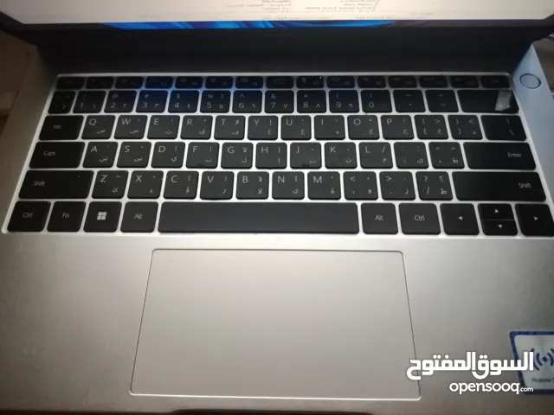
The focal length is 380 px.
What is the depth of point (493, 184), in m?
0.200
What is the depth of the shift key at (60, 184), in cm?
20.7
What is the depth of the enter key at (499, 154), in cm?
20.9
